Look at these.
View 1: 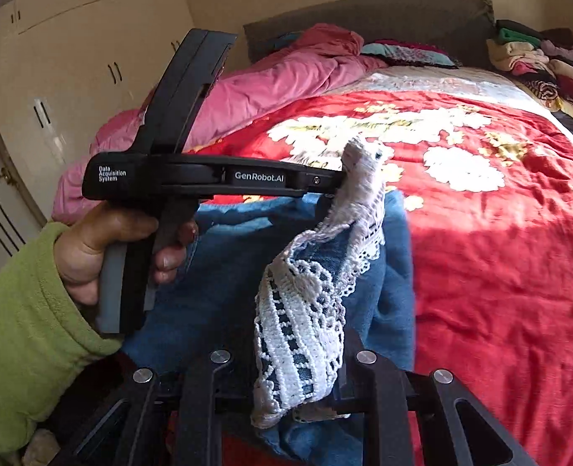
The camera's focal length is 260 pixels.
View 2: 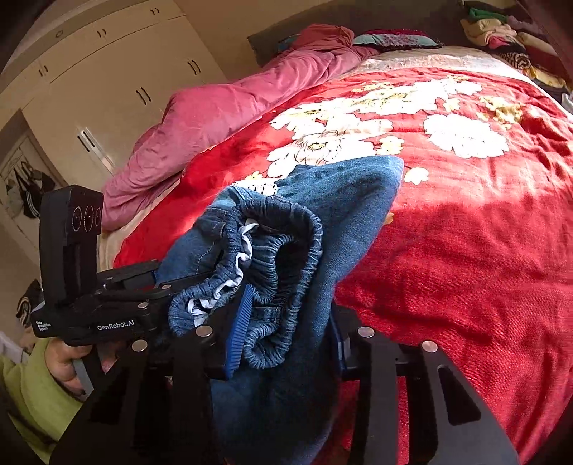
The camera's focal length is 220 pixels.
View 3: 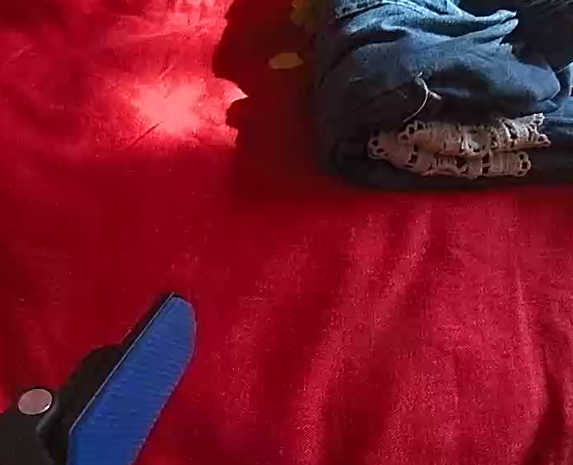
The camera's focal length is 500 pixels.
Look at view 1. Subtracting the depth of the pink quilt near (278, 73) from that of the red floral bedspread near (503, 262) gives -58.7 centimetres.
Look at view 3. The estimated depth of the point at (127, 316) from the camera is 15.9 centimetres.
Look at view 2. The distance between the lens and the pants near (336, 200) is 14.3 centimetres.
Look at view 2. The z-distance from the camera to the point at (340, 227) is 12.4 centimetres.
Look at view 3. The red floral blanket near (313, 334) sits 15.9 centimetres from the camera.
